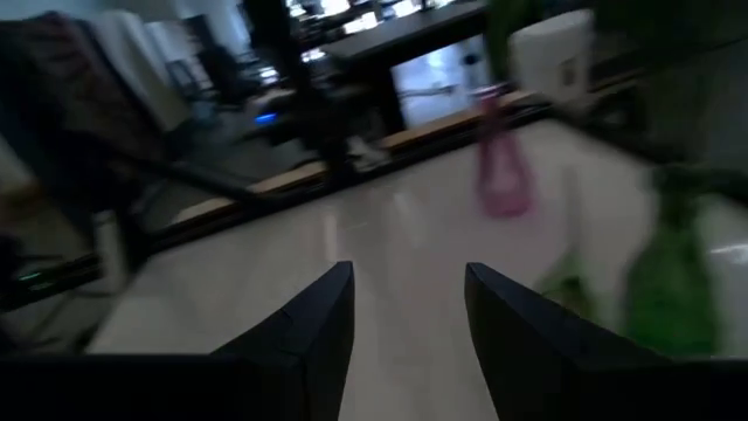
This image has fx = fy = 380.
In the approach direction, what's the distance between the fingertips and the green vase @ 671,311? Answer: Still 11.5 cm.
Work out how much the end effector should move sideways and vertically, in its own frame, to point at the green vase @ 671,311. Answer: Move 18.6 cm right and 9.3 cm down.
